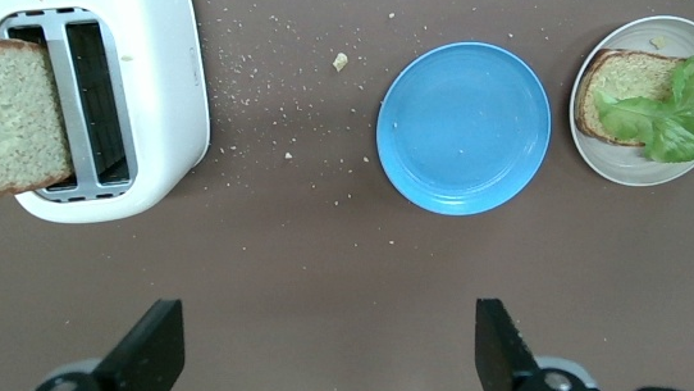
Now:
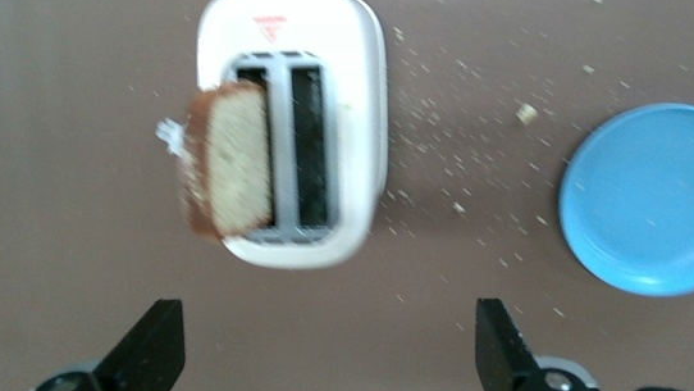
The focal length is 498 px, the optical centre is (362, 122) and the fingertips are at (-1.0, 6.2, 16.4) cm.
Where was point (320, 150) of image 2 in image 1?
[113, 105]
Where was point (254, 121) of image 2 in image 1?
[29, 78]
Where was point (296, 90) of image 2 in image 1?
[75, 46]
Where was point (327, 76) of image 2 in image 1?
[105, 30]
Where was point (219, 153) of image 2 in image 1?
out of view
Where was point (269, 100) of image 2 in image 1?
[50, 58]
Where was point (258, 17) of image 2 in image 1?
out of view
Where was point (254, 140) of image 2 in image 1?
[31, 97]
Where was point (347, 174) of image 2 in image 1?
[138, 124]
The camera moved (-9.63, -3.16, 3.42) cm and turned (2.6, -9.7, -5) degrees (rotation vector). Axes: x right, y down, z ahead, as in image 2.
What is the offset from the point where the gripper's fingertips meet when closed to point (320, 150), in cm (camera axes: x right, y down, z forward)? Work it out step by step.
In image 1: (113, 105)
Lens distortion: small
Corrected for the turn = (113, 105) rotated by (-2.6, 9.7, 5) degrees = (212, 111)
Shift in x = 212 - 320 = -108 px
Pixels from centre = 212 - 362 = -150 px
Depth = (focal length * move right - pixels from centre * move ahead) / shift = (498 * (-9.63) - (-150) * 3.42) / (-108) = (-4795.74 - (-513)) / (-108) = -4282.74 / (-108) = 39.7 cm
Right of the camera = (x - centre x) * depth / focal length = (320 - 362) * 39.7 / 498 = -3.3 cm
Down from the camera = (y - centre y) * depth / focal length = (150 - 122) * 39.7 / 498 = 2.2 cm
Offset = (right, down, depth) - fingertips = (-3.3, 2.2, 39.7) - (-1.0, 6.2, 16.4) = (-2.3, -4.0, 23.3) cm
Between the fingers? no
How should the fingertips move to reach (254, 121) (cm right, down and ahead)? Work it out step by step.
In image 1: (29, 78)
Lens distortion: small
Corrected for the turn = (29, 78) rotated by (-2.6, 9.7, 5) degrees = (144, 81)
Shift in x = 144 - 254 = -110 px
Pixels from centre = 144 - 362 = -218 px
Depth = (focal length * move right - pixels from centre * move ahead) / shift = (498 * (-9.63) - (-218) * 3.42) / (-110) = (-4795.74 - (-745.56)) / (-110) = -4050.18 / (-110) = 36.8 cm
Right of the camera = (x - centre x) * depth / focal length = (254 - 362) * 36.8 / 498 = -8.0 cm
Down from the camera = (y - centre y) * depth / focal length = (121 - 122) * 36.8 / 498 = -0.1 cm
Offset = (right, down, depth) - fingertips = (-8.0, -0.1, 36.8) - (-1.0, 6.2, 16.4) = (-7.0, -6.3, 20.4) cm
Between the fingers? no
